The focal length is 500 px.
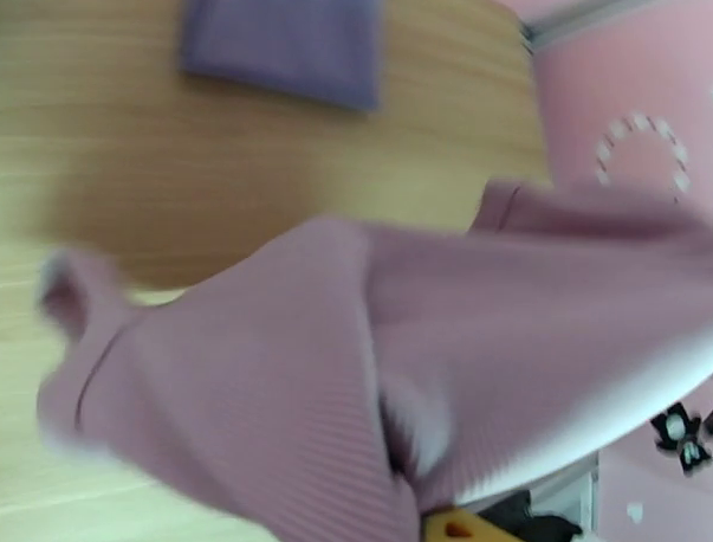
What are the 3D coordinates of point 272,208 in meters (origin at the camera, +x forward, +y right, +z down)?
(0.464, -0.080, -0.058)

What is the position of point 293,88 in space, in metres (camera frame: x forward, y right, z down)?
(0.467, -0.065, -0.180)

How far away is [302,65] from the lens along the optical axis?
0.47 meters

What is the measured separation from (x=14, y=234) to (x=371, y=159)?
37.5cm

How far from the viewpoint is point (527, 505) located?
1.943 ft

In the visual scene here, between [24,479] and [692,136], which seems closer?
[24,479]

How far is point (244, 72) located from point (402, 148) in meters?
0.21

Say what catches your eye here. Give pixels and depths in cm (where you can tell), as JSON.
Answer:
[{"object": "folded grey-lavender garment", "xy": [282, 21], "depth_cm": 45.8}, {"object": "ribbed mauve cloth", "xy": [400, 359]}]

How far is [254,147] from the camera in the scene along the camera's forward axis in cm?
45.9

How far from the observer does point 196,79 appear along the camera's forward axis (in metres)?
0.43

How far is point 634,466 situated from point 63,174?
2.929ft

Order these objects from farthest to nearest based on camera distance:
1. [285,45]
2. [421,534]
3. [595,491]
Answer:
1. [595,491]
2. [285,45]
3. [421,534]

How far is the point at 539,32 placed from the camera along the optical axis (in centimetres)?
77.6

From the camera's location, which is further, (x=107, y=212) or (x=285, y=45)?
(x=285, y=45)

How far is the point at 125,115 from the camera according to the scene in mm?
387

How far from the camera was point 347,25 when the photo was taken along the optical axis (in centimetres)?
49.3

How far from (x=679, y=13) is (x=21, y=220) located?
0.89 meters

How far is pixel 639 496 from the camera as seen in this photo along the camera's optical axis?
68.4cm
